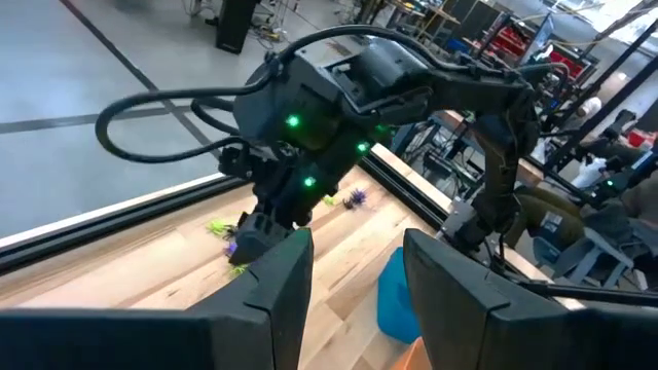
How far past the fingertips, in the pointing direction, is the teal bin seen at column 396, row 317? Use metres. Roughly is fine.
0.28 m
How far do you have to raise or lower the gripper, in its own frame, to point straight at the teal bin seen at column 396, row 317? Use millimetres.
down: 273 mm
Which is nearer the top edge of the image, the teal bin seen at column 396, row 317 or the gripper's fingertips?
the gripper's fingertips
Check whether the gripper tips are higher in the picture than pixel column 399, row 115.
no
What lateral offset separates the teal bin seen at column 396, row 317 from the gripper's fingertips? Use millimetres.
right: 80 mm
